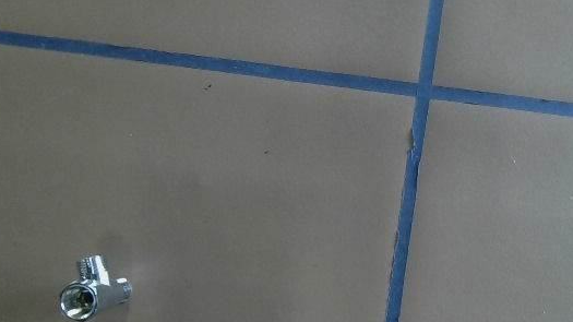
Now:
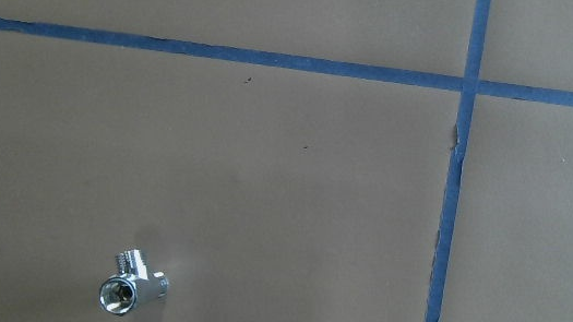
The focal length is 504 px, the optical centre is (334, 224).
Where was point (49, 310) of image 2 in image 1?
[10, 318]
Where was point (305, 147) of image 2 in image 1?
[265, 152]
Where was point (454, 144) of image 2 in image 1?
[410, 147]
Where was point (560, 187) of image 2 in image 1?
[512, 187]
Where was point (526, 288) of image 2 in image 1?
[482, 285]
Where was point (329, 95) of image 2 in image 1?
[288, 101]
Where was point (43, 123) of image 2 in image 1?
[2, 131]
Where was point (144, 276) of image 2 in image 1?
[106, 282]
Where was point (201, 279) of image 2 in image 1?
[164, 284]
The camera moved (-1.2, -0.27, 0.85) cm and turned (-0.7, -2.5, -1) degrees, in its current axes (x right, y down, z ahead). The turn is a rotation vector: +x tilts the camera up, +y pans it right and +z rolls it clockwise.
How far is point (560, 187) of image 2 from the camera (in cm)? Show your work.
Same point in image 1: (512, 187)
Lens distortion: small
Without the rotation = (512, 187) rotated by (0.7, 2.5, 1) degrees = (538, 183)
Disparity in x = 538 - 560 = -22 px
Pixels from centre = 538 - 334 = 204 px
Depth = (focal length * move right - pixels from centre * move ahead) / disparity = (504 * (-1.2) - 204 * 0.85) / (-22) = (-604.8 - 173.4) / (-22) = -778.2 / (-22) = 35.4 cm
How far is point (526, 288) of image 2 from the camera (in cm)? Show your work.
Same point in image 1: (482, 285)
Lens distortion: small
Without the rotation = (482, 285) rotated by (0.7, 2.5, 1) degrees = (505, 282)
Disparity in x = 505 - 526 = -21 px
Pixels from centre = 505 - 334 = 171 px
Depth = (focal length * move right - pixels from centre * move ahead) / disparity = (504 * (-1.2) - 171 * 0.85) / (-21) = (-604.8 - 145.35) / (-21) = -750.15 / (-21) = 35.7 cm
